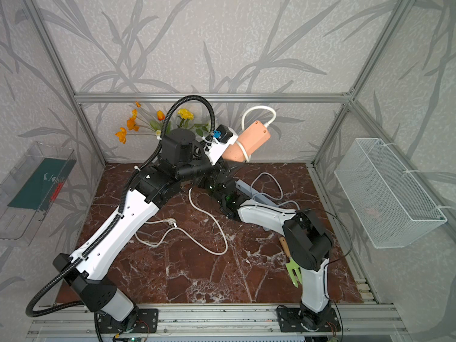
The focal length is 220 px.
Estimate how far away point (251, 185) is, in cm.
106.7
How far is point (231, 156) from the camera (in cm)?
58.4
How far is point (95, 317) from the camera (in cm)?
71.6
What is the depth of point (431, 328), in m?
0.66
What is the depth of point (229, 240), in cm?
94.2
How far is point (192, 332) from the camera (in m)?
0.74
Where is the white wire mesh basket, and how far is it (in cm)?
(396, 214), 62.6 cm
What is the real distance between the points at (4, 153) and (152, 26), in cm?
62.8
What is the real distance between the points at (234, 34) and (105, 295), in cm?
89.4
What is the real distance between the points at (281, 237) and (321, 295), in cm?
33.8
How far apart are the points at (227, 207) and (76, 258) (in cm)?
44.3
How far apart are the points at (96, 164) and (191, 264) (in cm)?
75.7
